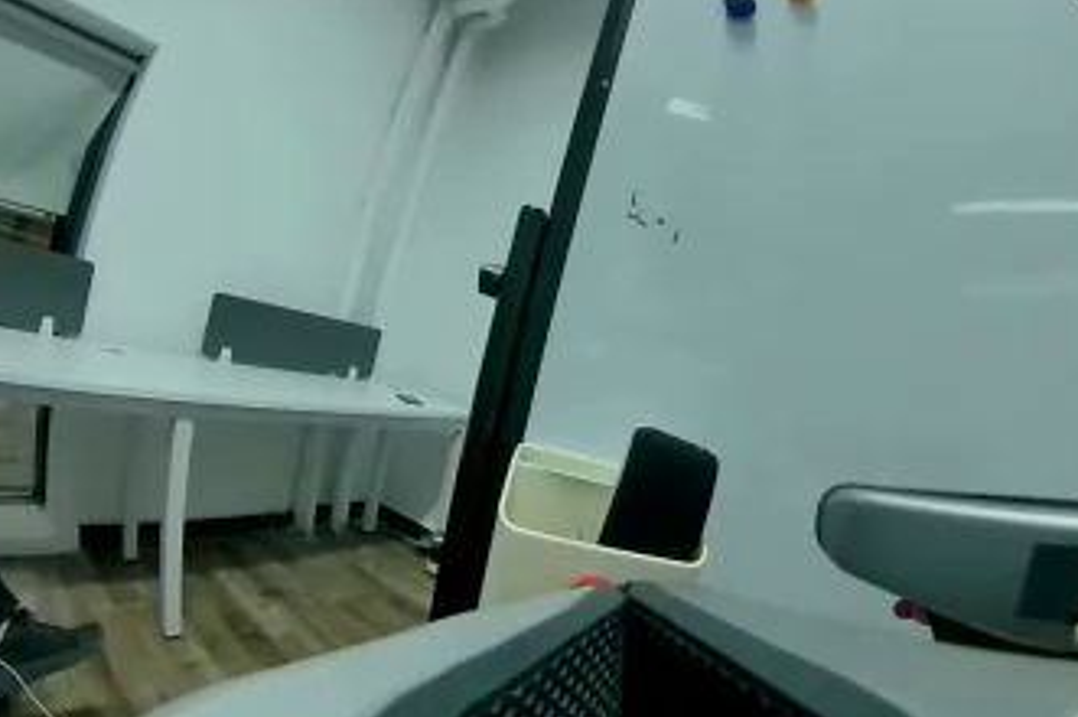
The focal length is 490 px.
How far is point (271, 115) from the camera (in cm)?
162.7
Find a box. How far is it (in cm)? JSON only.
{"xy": [552, 500], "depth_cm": 29.4}
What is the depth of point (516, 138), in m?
2.197
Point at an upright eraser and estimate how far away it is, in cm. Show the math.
Location: (662, 493)
Edge pixels: (616, 483), (708, 506)
Span in the image = sqrt((708 - 616)**2 + (506 - 483)**2) = 95 px
Real span ~ 5.5 cm
Depth = focal length * real span / span in the image = 490 * 5.5 / 95 = 28.4 cm
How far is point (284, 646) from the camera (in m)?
1.240
